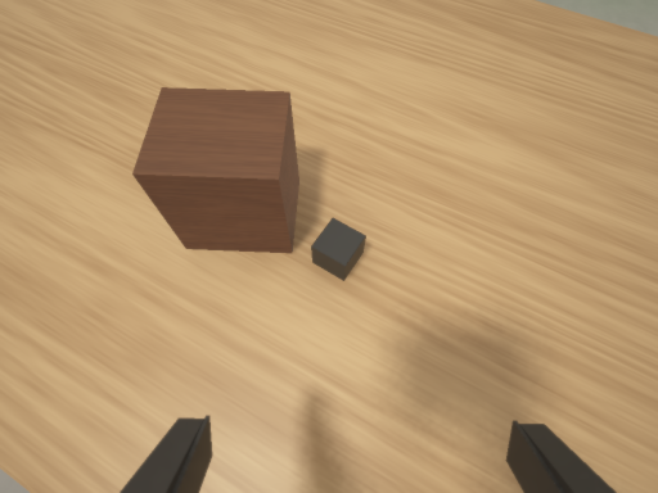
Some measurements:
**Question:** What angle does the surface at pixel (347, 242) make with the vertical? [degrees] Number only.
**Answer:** 90

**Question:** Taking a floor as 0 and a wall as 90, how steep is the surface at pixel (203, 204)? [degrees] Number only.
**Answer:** 90

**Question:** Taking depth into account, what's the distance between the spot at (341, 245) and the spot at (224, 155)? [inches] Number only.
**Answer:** 3.1

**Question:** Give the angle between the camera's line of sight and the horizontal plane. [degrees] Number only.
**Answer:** 63

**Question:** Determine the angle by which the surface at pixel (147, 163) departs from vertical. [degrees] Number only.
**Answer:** 90

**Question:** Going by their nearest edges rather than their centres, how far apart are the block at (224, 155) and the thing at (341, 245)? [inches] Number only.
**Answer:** 0.6

